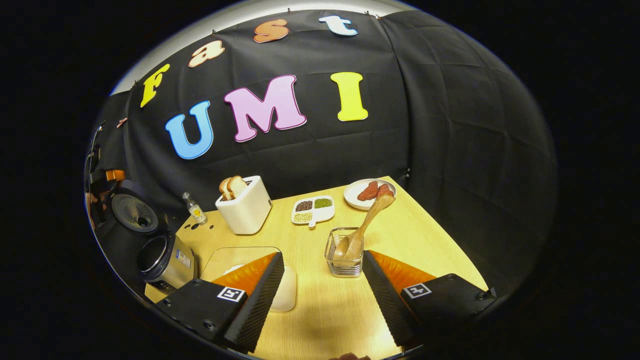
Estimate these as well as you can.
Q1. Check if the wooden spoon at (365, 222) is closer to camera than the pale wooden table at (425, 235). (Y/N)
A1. Y

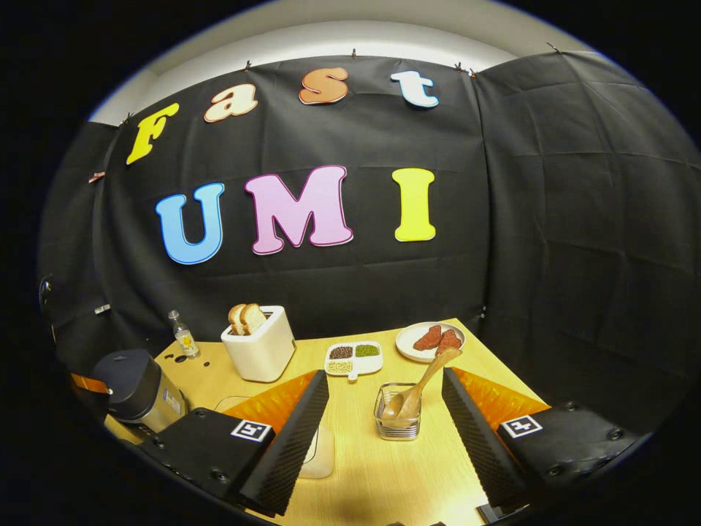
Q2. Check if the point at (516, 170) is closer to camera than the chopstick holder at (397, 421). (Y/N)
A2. N

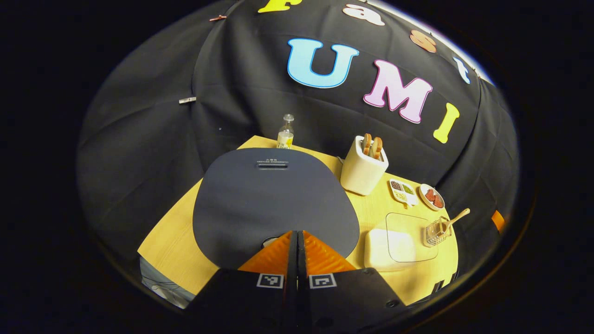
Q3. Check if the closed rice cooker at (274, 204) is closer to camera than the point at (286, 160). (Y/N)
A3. Y

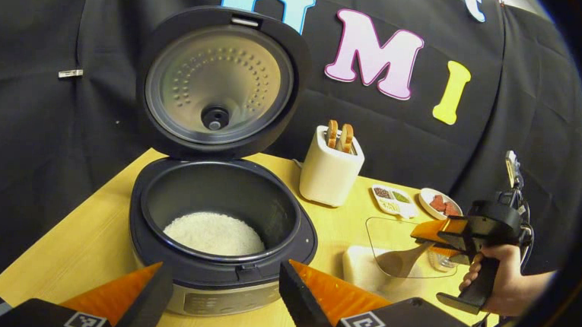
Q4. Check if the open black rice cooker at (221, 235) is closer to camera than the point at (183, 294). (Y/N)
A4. N

